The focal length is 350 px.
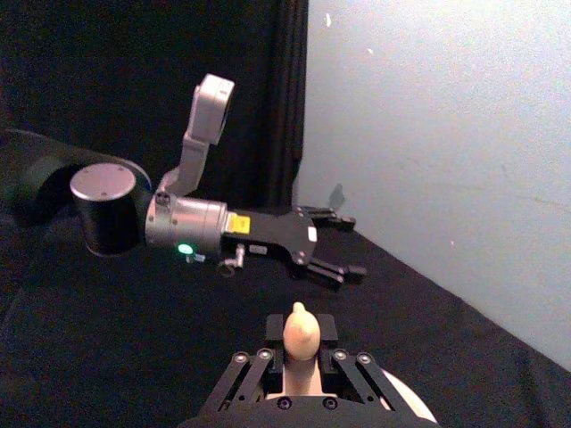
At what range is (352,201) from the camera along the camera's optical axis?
78.6cm

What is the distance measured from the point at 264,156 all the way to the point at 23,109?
0.563 metres

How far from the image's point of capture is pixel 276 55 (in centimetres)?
92.0

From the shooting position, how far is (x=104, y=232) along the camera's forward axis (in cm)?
33.7

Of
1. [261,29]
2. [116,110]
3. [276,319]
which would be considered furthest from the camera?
[261,29]

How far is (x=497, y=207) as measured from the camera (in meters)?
0.476

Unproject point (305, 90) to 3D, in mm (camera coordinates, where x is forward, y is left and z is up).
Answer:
(946, -59, 334)

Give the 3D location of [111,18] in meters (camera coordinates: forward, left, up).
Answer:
(0.756, 0.375, 0.427)

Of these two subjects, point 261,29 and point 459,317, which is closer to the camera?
point 459,317

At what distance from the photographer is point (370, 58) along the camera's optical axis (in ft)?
2.288

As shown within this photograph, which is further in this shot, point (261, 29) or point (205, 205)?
point (261, 29)

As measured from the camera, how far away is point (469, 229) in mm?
517

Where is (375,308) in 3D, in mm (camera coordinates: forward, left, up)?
(496, -129, -134)

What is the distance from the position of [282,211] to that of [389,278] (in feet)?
1.150

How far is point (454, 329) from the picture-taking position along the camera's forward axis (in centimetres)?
45.7

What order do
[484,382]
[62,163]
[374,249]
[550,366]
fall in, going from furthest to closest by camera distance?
1. [374,249]
2. [550,366]
3. [484,382]
4. [62,163]

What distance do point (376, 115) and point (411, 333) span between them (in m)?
0.427

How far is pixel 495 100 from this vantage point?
18.48 inches

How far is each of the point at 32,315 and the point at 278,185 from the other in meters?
0.684

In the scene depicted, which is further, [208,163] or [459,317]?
[208,163]

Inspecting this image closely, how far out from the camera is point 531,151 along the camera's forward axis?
0.432 metres

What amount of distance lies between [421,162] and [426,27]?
0.220 metres

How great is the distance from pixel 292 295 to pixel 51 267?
14.36 inches
